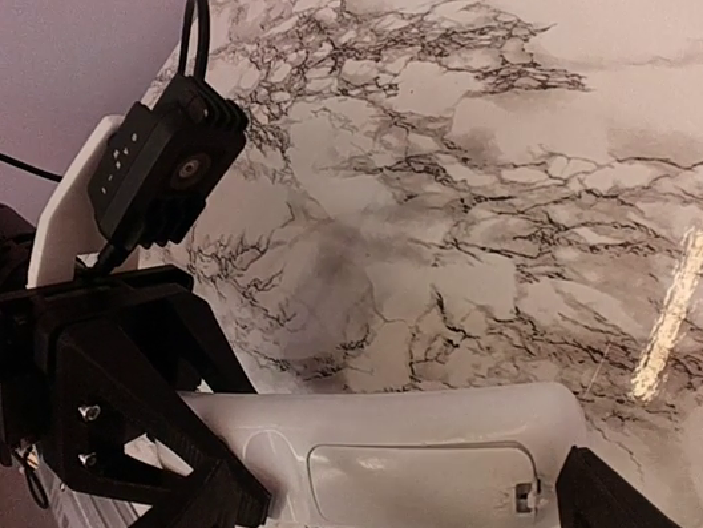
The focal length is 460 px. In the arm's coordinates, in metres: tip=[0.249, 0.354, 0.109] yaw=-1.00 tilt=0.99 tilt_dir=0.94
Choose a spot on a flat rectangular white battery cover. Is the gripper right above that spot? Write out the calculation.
Flat rectangular white battery cover: at (419, 468)
Going straight down, the gripper lands at: (426, 477)
Offset right in the image ≈ -0.002 m
Offset up in the image ≈ 0.002 m
Image right, in the arm's axes = (cos(yaw), sin(yaw)) = (cos(-1.00), sin(-1.00)) = (0.540, -0.841)
Image up, in the arm's axes = (-sin(yaw), cos(yaw)) = (0.841, 0.540)
Move = offset right × image right + offset up × image up = -0.002 × (0.540, -0.841) + 0.002 × (0.841, 0.540) = (0.001, 0.003) m
Goal = tip + move = (0.249, 0.354) + (0.001, 0.003) = (0.250, 0.357) m
Length of the move = √(0.001² + 0.003²) = 0.003 m
Lined up (within 0.02 m)? 0.003 < 0.02, so yes
